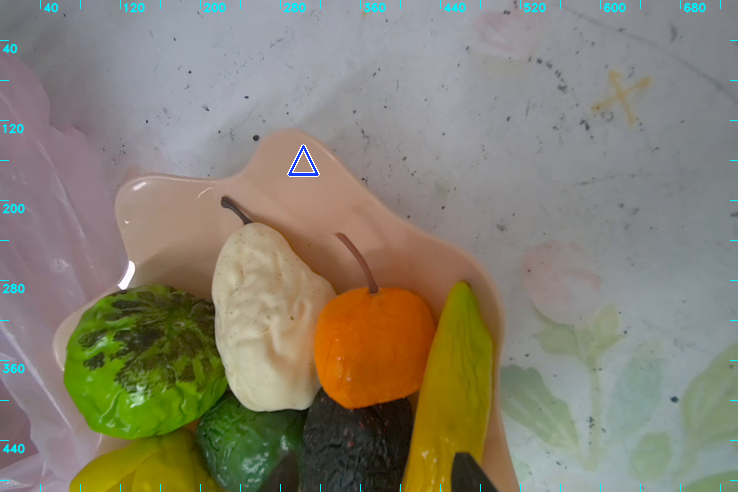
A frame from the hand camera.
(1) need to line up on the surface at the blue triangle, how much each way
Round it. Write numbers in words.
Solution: left one inch, then up three inches
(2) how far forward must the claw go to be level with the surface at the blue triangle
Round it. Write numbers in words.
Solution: three inches
